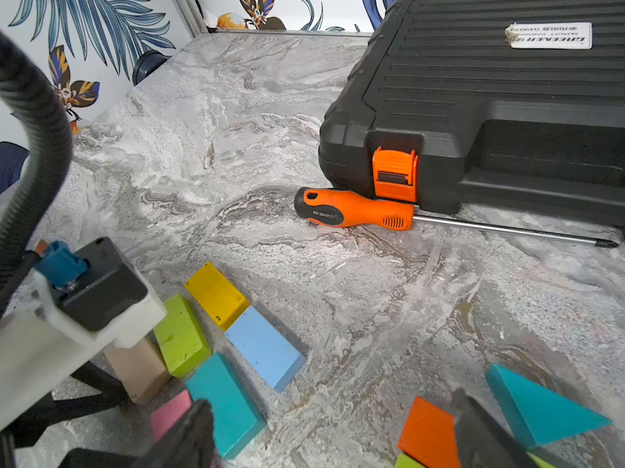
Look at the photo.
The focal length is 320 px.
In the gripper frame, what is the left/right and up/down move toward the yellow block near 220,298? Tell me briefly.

You'd move 100mm left and 81mm down.

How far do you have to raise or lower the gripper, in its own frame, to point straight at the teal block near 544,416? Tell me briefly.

It's 69mm down.

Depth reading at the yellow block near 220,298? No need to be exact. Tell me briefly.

Roughly 274mm from the viewpoint.

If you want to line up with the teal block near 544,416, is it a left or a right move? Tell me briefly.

right

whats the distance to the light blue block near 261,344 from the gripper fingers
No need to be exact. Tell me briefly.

About 159mm.

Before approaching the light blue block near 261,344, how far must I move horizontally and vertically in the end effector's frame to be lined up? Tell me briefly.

Go 57mm left and 89mm down.

